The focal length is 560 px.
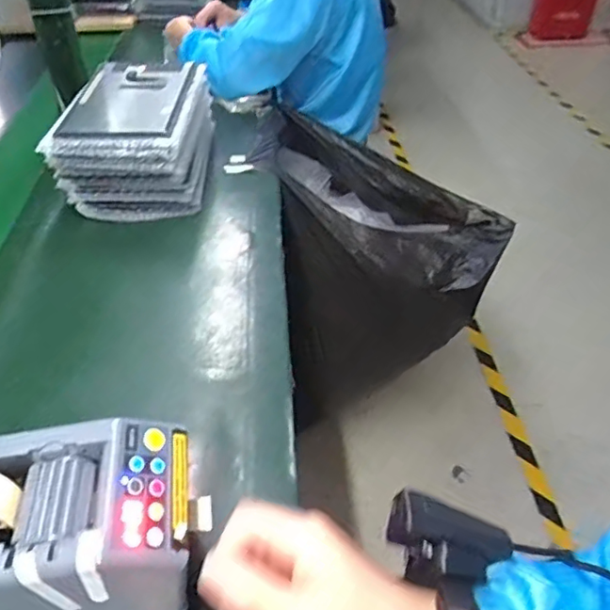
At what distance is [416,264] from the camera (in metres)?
1.169

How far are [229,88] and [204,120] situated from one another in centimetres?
20.6

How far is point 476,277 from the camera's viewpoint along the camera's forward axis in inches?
45.27

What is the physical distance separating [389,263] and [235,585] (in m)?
0.910

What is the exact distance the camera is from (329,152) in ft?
4.054

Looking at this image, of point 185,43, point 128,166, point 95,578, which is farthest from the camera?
point 185,43

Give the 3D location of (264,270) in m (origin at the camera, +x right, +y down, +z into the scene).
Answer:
(-0.055, -0.046, 0.747)

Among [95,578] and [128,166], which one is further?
[128,166]

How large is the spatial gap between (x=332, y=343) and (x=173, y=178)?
0.679 m

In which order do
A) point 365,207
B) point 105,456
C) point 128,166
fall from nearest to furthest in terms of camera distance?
point 105,456 → point 128,166 → point 365,207

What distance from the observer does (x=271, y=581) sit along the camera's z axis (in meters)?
0.286

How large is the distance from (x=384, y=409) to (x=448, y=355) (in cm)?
22.7

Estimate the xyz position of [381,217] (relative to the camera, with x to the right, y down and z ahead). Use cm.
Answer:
(18.5, -21.0, 134.1)

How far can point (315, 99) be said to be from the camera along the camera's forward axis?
4.387ft

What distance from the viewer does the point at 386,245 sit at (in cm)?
115.2

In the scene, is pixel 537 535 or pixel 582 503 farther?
pixel 582 503

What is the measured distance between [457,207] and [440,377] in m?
0.476

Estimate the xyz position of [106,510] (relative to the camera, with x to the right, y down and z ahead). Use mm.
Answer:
(-123, 128, 346)

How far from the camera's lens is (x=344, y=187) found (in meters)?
1.325

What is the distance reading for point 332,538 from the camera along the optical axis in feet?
1.021

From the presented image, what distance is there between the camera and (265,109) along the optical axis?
1170 mm

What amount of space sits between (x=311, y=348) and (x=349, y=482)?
0.330 meters

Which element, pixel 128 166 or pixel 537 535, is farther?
pixel 537 535
